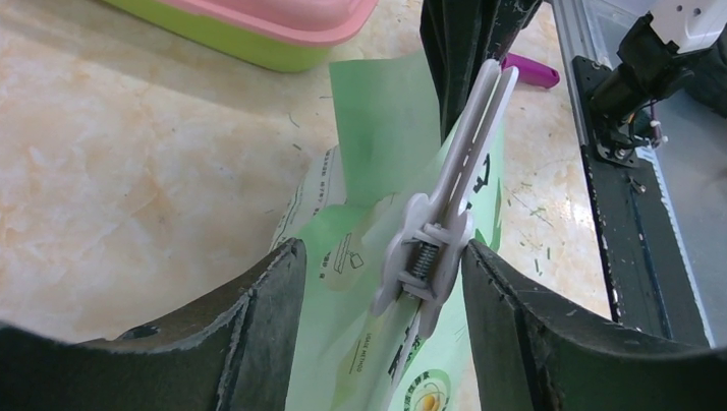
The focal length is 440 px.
white clip visible?
Yes

Is the camera more than 500mm away from the surface at (321, 271)?
No

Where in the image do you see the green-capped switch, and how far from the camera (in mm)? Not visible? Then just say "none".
none

